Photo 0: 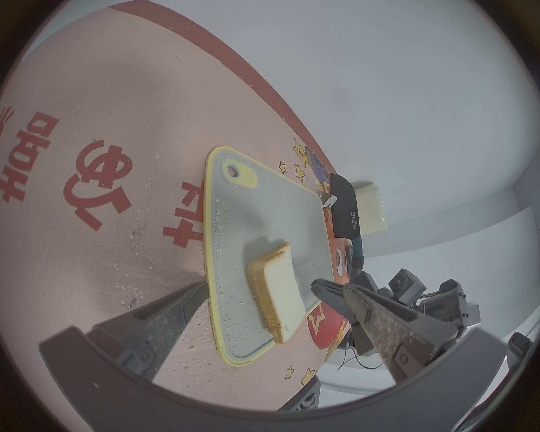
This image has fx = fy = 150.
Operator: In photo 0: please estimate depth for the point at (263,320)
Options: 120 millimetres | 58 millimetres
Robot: 120 millimetres
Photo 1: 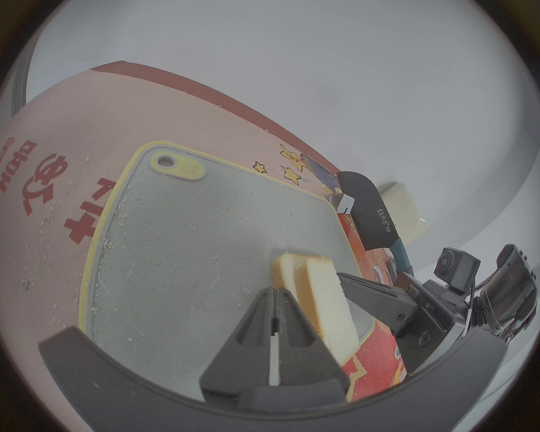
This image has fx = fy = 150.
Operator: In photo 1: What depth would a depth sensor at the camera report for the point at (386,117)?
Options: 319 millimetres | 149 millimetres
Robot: 319 millimetres
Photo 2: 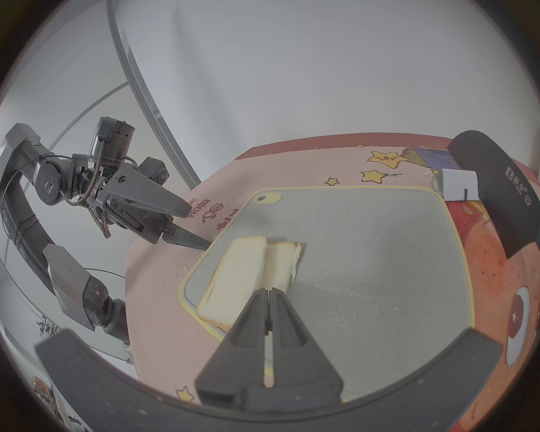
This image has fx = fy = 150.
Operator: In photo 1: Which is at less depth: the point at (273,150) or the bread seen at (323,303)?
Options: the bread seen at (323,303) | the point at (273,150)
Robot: the bread seen at (323,303)
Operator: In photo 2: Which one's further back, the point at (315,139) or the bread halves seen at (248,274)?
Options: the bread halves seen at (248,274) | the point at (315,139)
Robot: the point at (315,139)
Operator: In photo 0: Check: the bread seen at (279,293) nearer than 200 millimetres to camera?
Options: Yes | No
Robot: Yes
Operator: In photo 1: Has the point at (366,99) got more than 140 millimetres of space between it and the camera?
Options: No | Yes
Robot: Yes
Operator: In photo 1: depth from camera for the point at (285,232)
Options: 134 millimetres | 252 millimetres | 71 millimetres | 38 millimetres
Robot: 134 millimetres
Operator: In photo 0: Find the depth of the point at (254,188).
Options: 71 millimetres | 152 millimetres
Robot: 152 millimetres
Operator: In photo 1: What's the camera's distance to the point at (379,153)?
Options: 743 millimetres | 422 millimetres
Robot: 422 millimetres
